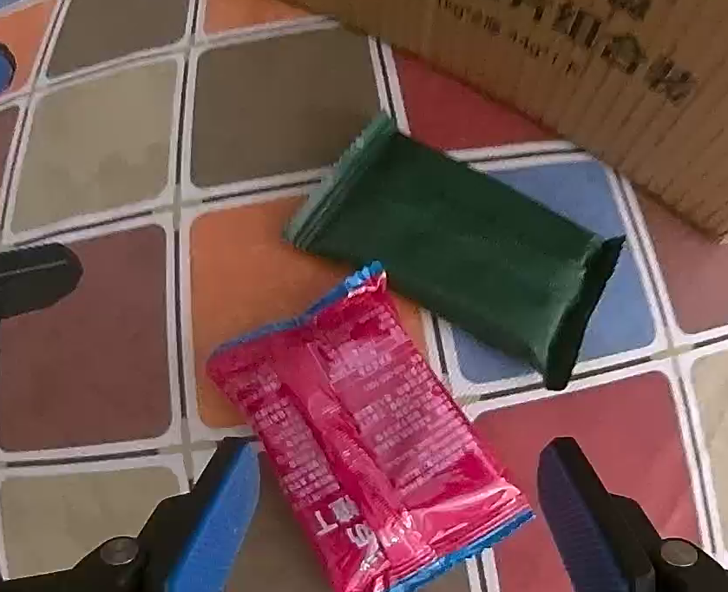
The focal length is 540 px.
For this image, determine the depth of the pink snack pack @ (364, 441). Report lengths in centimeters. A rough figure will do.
That's 13 cm.
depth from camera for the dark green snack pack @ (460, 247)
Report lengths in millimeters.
I'd say 147 mm.
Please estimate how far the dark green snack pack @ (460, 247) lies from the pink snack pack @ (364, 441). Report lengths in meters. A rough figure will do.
roughly 0.06 m
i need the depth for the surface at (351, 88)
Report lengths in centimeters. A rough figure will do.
Roughly 18 cm from the viewpoint.
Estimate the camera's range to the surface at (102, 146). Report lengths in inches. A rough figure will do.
I'd estimate 7 in.
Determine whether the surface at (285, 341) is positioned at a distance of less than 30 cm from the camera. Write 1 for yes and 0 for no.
1
